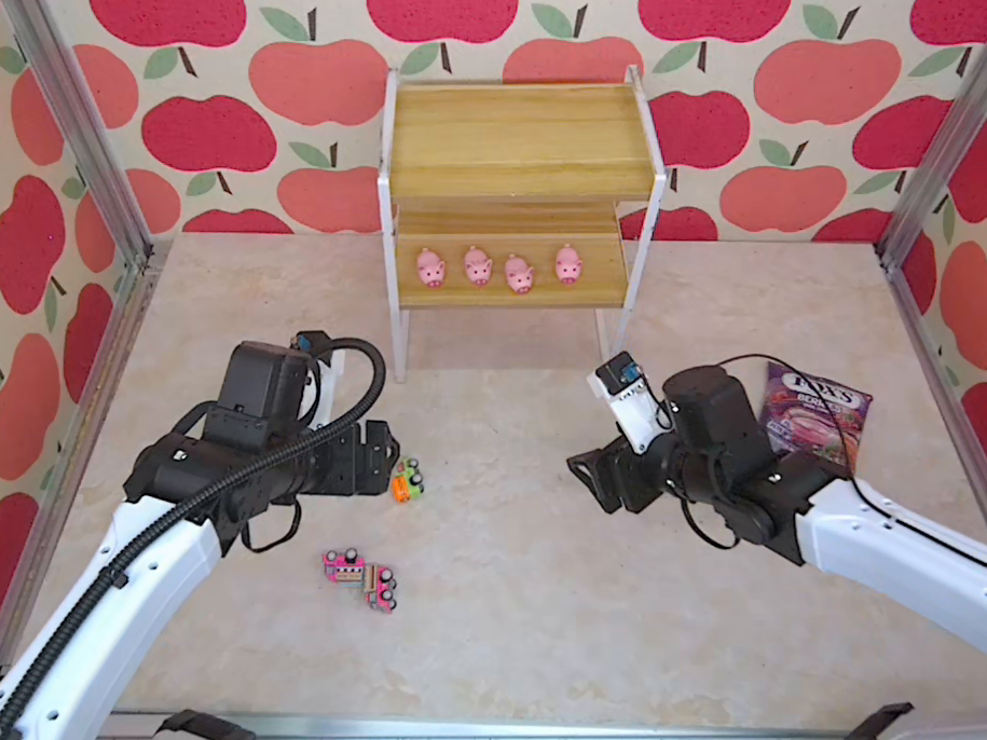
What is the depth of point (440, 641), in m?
0.862
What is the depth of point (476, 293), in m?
0.959
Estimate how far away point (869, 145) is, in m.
1.136
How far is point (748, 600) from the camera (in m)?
0.882
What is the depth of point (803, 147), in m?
1.145
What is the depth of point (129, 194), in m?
1.199
